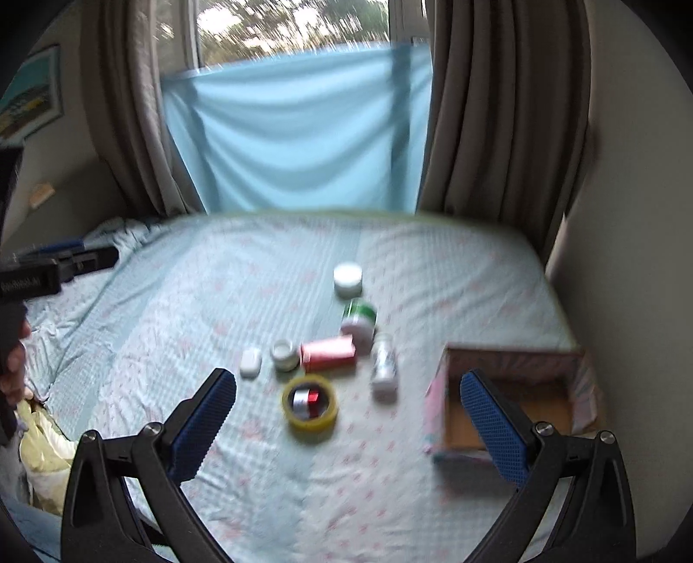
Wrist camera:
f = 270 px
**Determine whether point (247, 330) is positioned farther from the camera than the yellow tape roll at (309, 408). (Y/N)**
Y

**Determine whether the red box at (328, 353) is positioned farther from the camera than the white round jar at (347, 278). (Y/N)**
N

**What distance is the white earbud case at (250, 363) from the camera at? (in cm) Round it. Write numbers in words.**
fifty-one centimetres

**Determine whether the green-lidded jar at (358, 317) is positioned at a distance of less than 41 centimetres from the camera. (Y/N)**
N

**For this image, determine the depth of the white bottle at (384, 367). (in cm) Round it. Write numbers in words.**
forty-six centimetres

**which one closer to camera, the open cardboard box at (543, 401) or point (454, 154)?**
the open cardboard box at (543, 401)

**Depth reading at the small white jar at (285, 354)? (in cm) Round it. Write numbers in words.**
forty-nine centimetres

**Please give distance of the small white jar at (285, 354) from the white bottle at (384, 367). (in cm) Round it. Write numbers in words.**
nineteen centimetres

